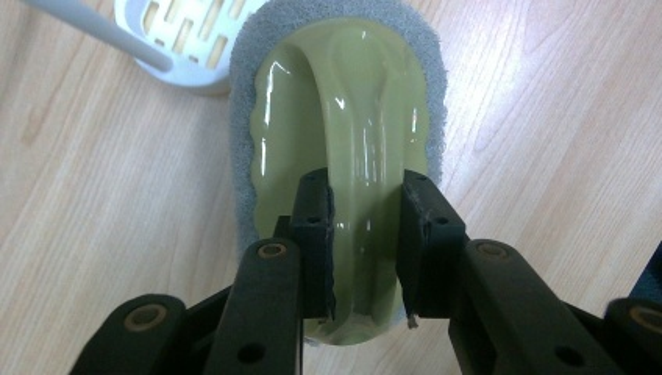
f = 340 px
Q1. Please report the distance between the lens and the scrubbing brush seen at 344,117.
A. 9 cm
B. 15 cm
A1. A

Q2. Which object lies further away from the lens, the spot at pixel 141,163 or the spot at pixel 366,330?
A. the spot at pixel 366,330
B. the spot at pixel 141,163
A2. B

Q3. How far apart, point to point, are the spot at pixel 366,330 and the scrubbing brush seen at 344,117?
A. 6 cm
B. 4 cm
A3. A

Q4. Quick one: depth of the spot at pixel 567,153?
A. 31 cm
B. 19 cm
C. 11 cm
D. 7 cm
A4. B

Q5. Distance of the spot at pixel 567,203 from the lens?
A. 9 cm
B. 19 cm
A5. B

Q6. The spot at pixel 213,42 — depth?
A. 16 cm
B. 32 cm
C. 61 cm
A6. A

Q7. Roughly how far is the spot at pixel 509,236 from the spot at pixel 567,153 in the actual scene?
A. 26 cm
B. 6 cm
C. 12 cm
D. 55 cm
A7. B

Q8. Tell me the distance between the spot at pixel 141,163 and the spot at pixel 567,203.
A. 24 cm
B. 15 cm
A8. A

